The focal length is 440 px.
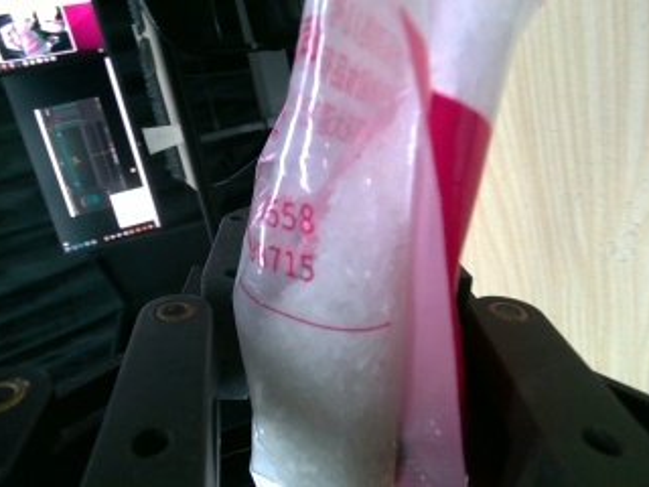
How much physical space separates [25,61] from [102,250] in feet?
2.733

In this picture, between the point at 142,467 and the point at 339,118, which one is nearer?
the point at 142,467

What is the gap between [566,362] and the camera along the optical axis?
0.066 meters

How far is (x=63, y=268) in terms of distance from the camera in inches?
83.00

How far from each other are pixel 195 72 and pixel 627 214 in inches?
77.89

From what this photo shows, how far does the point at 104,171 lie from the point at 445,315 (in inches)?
79.70

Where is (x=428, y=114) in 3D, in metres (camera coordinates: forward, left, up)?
(0.063, -0.014, 0.018)

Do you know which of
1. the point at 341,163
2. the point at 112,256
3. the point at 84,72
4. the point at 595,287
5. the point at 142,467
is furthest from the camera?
the point at 112,256

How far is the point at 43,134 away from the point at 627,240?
2.055 metres

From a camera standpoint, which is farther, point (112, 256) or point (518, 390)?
point (112, 256)

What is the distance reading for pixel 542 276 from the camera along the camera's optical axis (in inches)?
11.60

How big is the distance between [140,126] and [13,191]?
0.764m

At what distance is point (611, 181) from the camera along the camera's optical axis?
0.233m

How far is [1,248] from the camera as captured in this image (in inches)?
79.59

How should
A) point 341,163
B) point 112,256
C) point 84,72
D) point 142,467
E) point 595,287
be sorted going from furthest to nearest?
point 112,256 > point 84,72 > point 595,287 > point 341,163 > point 142,467

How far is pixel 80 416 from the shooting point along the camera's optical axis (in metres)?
0.063

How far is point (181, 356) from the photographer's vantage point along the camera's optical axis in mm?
64

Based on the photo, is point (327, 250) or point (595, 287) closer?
point (327, 250)

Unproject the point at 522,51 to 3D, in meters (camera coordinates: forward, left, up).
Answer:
(0.257, -0.111, 0.109)

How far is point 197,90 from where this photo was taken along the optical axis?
1925 millimetres

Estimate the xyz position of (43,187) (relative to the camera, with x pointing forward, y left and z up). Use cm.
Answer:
(177.0, 119.2, 23.7)

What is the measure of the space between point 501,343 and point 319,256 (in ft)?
0.102

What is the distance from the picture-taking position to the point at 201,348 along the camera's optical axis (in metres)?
0.066
